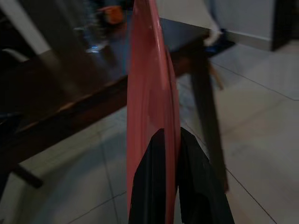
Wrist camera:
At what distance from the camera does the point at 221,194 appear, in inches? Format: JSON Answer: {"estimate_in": 2.5}
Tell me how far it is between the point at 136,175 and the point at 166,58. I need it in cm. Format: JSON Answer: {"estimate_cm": 4.7}
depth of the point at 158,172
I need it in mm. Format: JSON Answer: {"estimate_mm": 68}
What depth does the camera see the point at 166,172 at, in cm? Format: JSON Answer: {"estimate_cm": 6.9}
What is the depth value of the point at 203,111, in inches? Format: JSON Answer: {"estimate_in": 19.2}
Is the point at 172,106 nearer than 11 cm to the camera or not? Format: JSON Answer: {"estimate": true}
